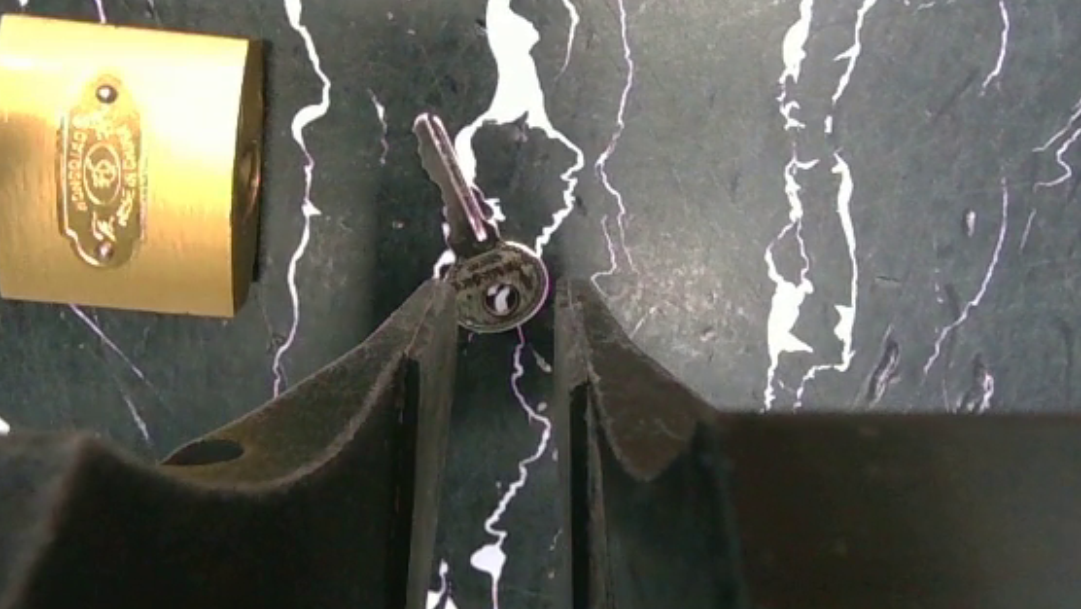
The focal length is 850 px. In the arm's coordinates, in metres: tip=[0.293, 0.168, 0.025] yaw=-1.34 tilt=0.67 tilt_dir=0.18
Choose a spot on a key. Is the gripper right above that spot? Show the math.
Key: pixel (500, 277)
Going straight down, the gripper lands at: (501, 280)
Offset right in the picture: about 0.000 m
Offset up in the picture: about 0.000 m
Picture right, in the arm's axes = (cos(yaw), sin(yaw)) = (cos(-1.34), sin(-1.34)) = (0.229, -0.973)
Picture up, in the arm's axes = (-sin(yaw), cos(yaw)) = (0.973, 0.229)
Move = offset right * picture right + offset up * picture up = 0.000 * (0.229, -0.973) + 0.000 * (0.973, 0.229) = (0.000, 0.000) m
Target = tip + move = (0.293, 0.168) + (0.000, 0.000) = (0.293, 0.168) m
Length of the move = sqrt(0.000^2 + 0.000^2) = 0.000 m
Lined up (within 0.02 m)? 0.000 < 0.02, so yes
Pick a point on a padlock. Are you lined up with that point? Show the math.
Padlock: pixel (123, 152)
Going straight down, the gripper lands at: (501, 280)
Offset right in the picture: about -0.059 m
Offset up in the picture: about 0.028 m
Picture right, in the arm's axes = (cos(yaw), sin(yaw)) = (cos(-1.34), sin(-1.34)) = (0.229, -0.973)
Picture up, in the arm's axes = (-sin(yaw), cos(yaw)) = (0.973, 0.229)
Move = offset right * picture right + offset up * picture up = -0.059 * (0.229, -0.973) + 0.028 * (0.973, 0.229) = (0.014, 0.064) m
Target = tip + move = (0.293, 0.168) + (0.014, 0.064) = (0.307, 0.232) m
Length of the move = sqrt(0.014^2 + 0.064^2) = 0.066 m
Lined up (within 0.02 m)? 0.066 >= 0.02, so no
